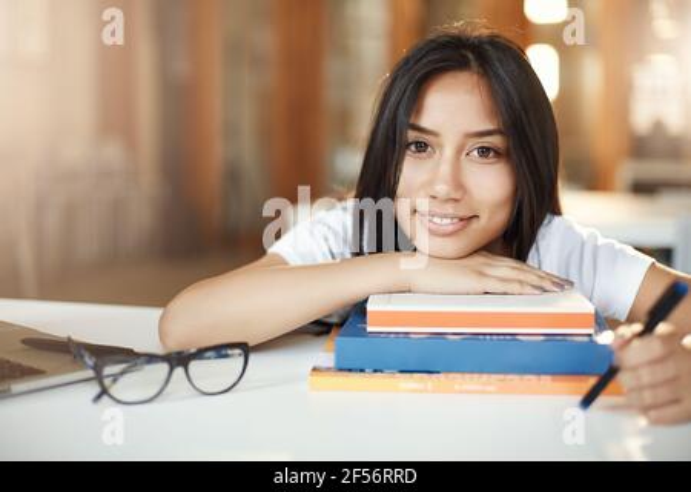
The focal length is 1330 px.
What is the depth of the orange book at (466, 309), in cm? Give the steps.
Edge pixels: (366, 312), (595, 312)
Real size ≈ 20.5 cm
Apparent size = 595 − 366 = 229 px
Distance from the camera = focal length × real size ÷ apparent size = 1330 × 20.5 ÷ 229 = 119.1 cm
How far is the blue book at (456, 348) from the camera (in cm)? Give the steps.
Edge pixels: (334, 339), (610, 346)
Real size ≈ 24.5 cm
Apparent size = √((610 − 334)² + (346 − 339)²) = 276 px
Distance from the camera = focal length × real size ÷ apparent size = 1330 × 24.5 ÷ 276 = 118.1 cm
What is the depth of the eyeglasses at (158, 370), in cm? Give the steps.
Edge pixels: (70, 352), (249, 355)
Real size ≈ 16.1 cm
Apparent size = √((249 − 70)² + (355 − 352)²) = 179 px
Distance from the camera = focal length × real size ÷ apparent size = 1330 × 16.1 ÷ 179 = 119.6 cm
